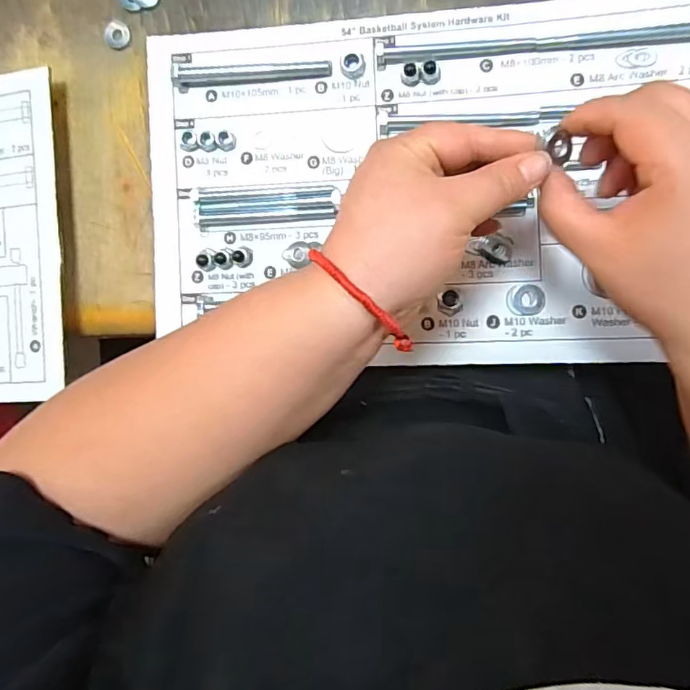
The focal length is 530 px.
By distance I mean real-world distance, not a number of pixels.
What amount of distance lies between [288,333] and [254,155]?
0.607 ft

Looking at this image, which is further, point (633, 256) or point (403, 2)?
point (403, 2)

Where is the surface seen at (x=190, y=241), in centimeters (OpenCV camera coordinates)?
(-11.1, -7.7, 38.2)

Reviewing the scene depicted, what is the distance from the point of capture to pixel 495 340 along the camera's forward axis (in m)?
0.361

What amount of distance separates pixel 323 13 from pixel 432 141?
0.595ft

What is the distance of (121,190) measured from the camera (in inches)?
15.43

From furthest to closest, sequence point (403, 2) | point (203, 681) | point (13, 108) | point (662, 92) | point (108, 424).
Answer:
point (13, 108) → point (403, 2) → point (108, 424) → point (662, 92) → point (203, 681)

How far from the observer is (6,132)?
0.387 metres

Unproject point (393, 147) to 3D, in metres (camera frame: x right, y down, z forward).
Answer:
(0.024, -0.096, 0.248)

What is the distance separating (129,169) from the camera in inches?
15.26

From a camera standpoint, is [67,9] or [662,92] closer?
[662,92]

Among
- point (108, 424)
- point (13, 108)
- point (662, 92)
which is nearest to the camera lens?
point (662, 92)

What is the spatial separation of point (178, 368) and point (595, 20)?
34.1 cm

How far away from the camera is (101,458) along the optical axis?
26.2cm

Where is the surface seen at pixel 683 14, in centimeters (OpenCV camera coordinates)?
(21.8, -21.3, 31.7)

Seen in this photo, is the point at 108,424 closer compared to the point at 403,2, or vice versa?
the point at 108,424

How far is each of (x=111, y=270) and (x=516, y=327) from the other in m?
0.297

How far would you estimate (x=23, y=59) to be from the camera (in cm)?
39.1

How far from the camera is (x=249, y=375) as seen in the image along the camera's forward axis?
9.82 inches

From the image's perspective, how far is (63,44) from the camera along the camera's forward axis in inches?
15.21

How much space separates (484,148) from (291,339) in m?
0.133

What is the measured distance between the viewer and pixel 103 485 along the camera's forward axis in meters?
0.263

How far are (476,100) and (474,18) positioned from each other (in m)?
0.055
